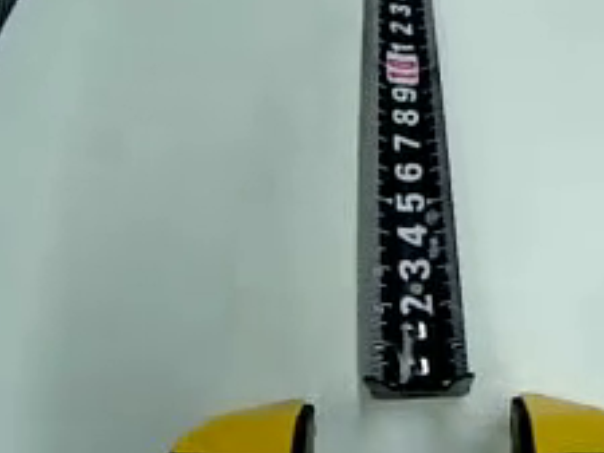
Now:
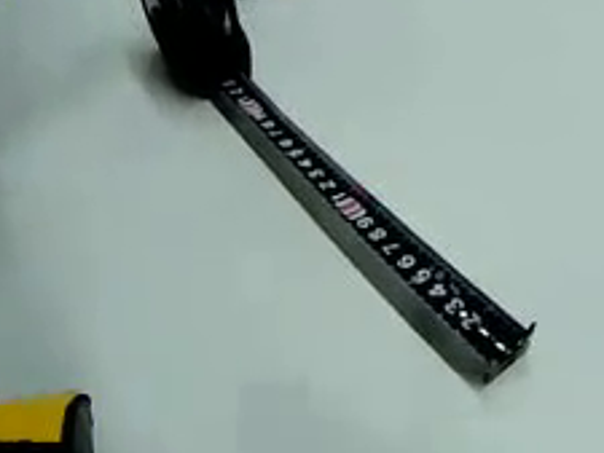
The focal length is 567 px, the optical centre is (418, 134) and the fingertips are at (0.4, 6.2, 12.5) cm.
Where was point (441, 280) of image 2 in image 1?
[429, 223]
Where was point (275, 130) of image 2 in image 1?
out of view
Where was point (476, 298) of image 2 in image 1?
[446, 277]
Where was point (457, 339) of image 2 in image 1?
[376, 318]
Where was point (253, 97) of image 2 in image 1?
out of view
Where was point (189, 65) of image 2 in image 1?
out of view
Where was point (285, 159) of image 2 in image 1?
out of view
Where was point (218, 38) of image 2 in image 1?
out of view
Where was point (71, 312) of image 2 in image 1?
[79, 45]
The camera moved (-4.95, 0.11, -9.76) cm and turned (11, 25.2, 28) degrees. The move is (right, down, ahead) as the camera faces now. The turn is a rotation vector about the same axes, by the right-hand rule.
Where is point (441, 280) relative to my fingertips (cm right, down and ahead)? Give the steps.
Match in image 1: (429, 223)
Lens distortion: small
With the camera's turn undone = (429, 223) rotated by (-11, -25.2, -28) degrees = (246, 396)
Parallax in x = 246 - 441 = -195 px
Pixels from centre = 246 - 418 = -172 px
Depth = (focal length × move right - pixels from centre × move ahead) / parallax = (567 × (-4.95) - (-172) × (-9.76)) / (-195) = (-2806.65 - 1678.72) / (-195) = -4485.37 / (-195) = 23.0 cm
Right of the camera = (x - centre x) × depth / focal length = (441 - 418) × 23.0 / 567 = 0.9 cm
Down from the camera = (y - centre y) × depth / focal length = (280 - 134) × 23.0 / 567 = 5.9 cm
From the fingertips = (right, down, depth) - fingertips = (0.9, 5.9, 23.0) - (0.4, 6.2, 12.5) = (0.5, -0.3, 10.5) cm
Between the fingers? no
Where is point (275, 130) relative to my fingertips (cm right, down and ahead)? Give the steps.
Match in image 1: out of view, so can't triangulate
Estimated depth ≈ 30.2 cm
Right of the camera ≈ -7.8 cm
Down from the camera ≈ -0.3 cm
From the fingertips = (right, down, depth) - fingertips = (-7.8, -0.3, 30.2) - (0.4, 6.2, 12.5) = (-8.2, -6.5, 17.7) cm
Between the fingers? no
